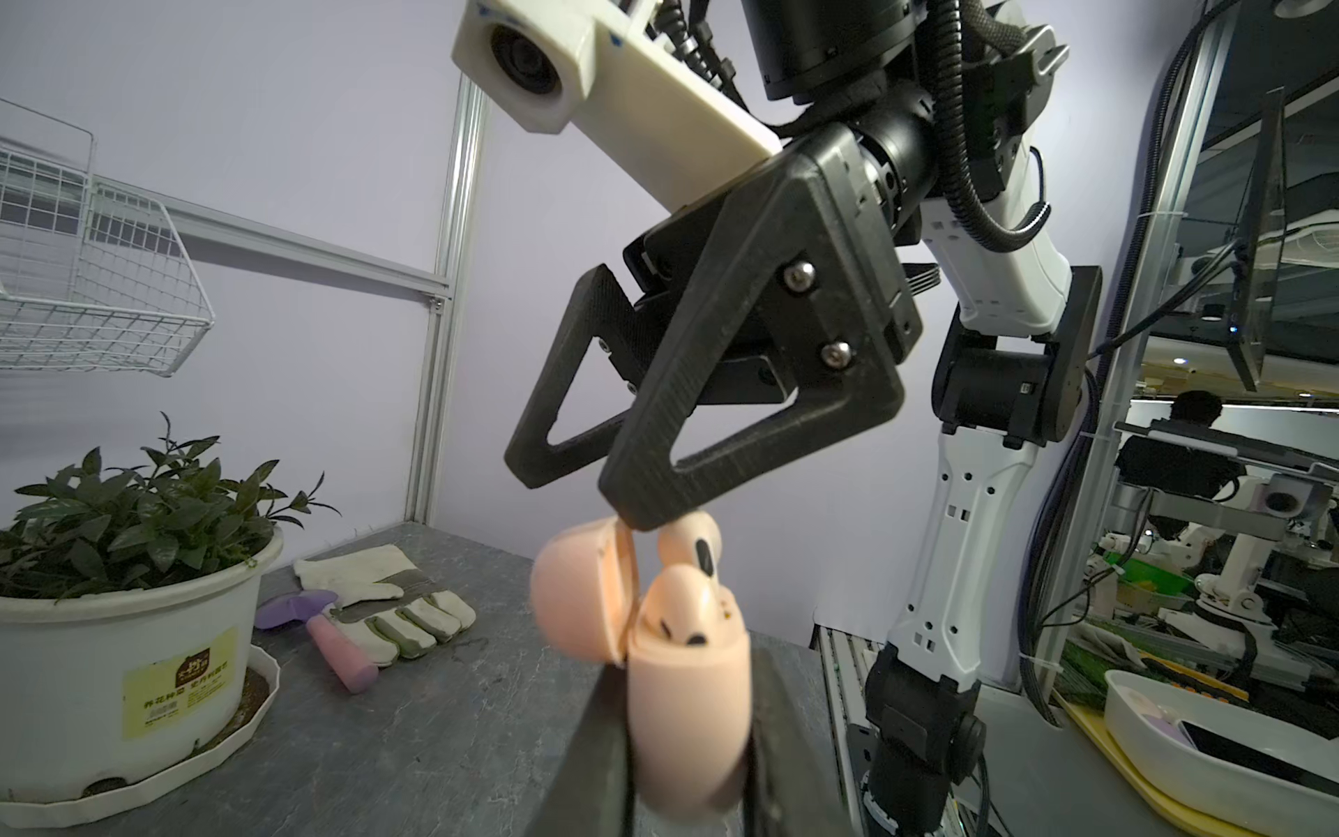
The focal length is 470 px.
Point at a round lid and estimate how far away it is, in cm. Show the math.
Pixel: (579, 593)
Opposite edges: (530, 581), (635, 593)
Size in the image = √((635 - 530)² + (593 - 581)²) = 106 px
Real size ≈ 1.9 cm
Depth = focal length · real size / size in the image = 470 · 1.9 / 106 = 8.4 cm
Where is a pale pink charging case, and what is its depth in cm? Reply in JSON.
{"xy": [687, 710], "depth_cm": 6.9}
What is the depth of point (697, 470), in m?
0.09
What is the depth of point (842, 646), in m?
0.70
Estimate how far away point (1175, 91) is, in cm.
59.7
